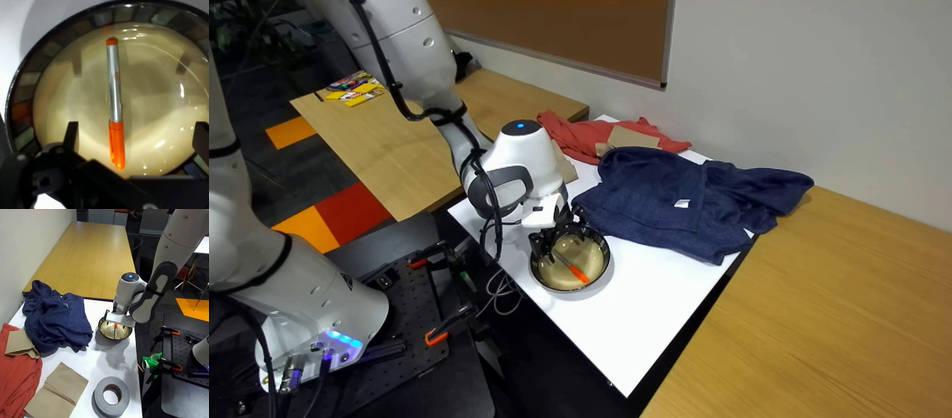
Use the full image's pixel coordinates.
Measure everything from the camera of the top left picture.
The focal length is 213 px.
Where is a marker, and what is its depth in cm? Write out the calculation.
Location: (114, 87)
Opposite edges: (111, 38), (118, 169)
Apparent size = sqrt((118 - 111)^2 + (169 - 38)^2) = 131 px
Actual size ≈ 13.3 cm
Distance from the camera = focal length * actual size / apparent size = 213 * 13.3 / 131 = 21.6 cm
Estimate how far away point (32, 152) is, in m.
0.178
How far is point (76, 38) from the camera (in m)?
0.168
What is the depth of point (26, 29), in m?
0.187
